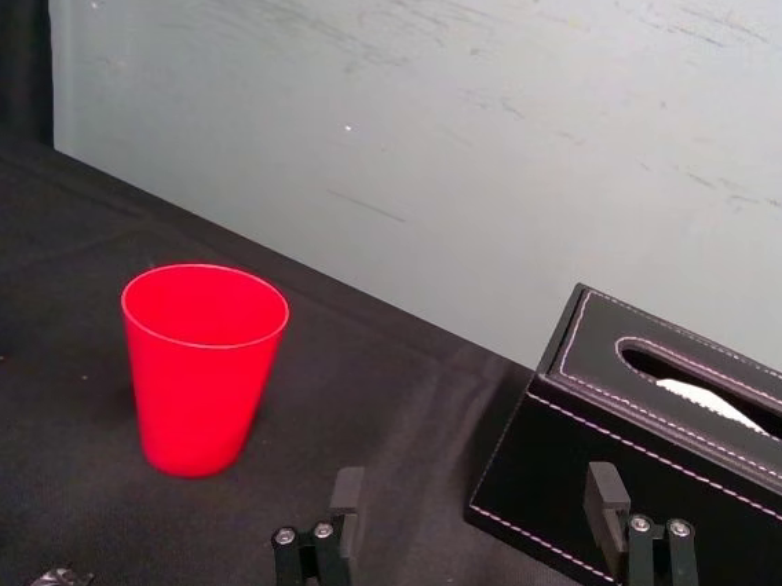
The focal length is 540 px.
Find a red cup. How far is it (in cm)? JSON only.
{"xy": [204, 367], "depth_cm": 20.3}
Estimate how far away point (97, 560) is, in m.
0.204
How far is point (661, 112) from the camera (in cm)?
58.4
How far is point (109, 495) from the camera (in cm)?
22.7
